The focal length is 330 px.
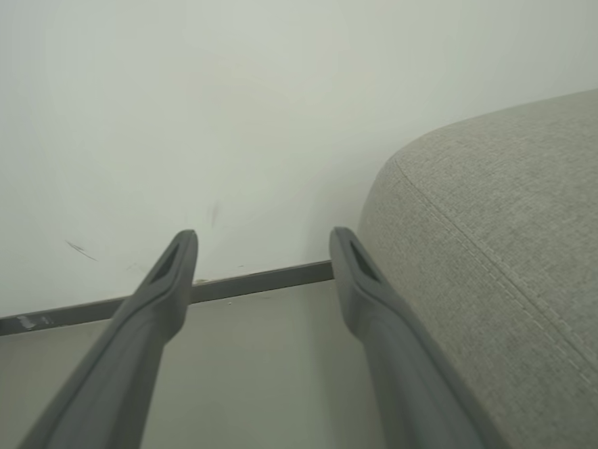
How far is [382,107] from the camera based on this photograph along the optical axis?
53.0 centimetres

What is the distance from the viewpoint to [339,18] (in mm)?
462

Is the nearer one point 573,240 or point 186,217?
point 573,240

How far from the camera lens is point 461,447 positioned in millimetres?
55

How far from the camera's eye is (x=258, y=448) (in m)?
0.43

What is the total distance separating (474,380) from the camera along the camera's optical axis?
0.19 meters

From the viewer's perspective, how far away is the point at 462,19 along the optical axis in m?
0.48

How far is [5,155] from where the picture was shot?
0.48 m

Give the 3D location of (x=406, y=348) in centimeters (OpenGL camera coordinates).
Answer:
(2.3, -2.6, -7.2)

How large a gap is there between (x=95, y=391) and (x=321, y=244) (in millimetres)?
602

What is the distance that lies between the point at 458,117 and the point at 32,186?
69.1cm

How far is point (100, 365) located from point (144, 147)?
20.27 inches

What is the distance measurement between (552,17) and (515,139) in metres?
0.36

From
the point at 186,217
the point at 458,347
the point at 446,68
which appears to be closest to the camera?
the point at 458,347

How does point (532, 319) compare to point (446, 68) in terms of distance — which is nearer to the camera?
point (532, 319)

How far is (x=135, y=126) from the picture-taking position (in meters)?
0.49

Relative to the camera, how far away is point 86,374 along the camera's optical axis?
0.06 metres

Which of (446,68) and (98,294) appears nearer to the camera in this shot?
(446,68)

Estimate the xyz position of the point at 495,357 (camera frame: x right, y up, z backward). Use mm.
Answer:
(99, -67, -179)

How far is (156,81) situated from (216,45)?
98mm

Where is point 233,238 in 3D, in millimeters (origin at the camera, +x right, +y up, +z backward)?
(-121, -25, -618)

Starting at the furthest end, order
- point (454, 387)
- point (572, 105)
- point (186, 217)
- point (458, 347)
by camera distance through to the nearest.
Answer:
1. point (186, 217)
2. point (572, 105)
3. point (458, 347)
4. point (454, 387)
